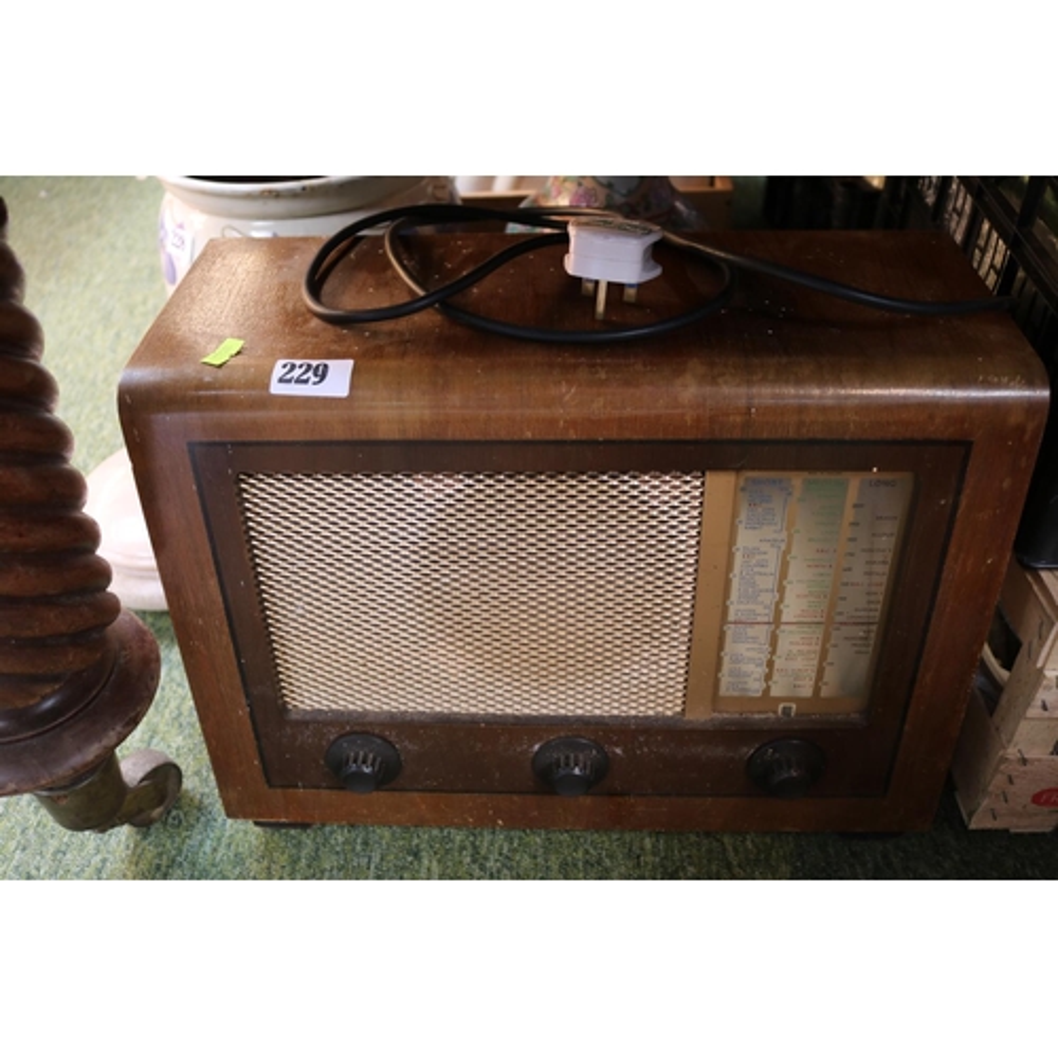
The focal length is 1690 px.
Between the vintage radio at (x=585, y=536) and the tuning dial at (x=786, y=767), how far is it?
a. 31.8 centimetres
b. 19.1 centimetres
b
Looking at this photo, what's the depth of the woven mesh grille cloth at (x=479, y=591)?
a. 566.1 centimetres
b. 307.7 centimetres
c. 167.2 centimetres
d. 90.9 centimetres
d
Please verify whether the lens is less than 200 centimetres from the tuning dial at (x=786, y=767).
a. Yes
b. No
a
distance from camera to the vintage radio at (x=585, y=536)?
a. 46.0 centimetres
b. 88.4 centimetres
b
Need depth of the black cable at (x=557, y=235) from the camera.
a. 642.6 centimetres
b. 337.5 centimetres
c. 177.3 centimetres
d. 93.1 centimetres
d
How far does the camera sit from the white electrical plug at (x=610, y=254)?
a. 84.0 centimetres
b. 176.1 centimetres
a
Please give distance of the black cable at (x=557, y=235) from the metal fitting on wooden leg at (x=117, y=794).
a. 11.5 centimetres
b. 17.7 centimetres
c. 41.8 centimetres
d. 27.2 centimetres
c
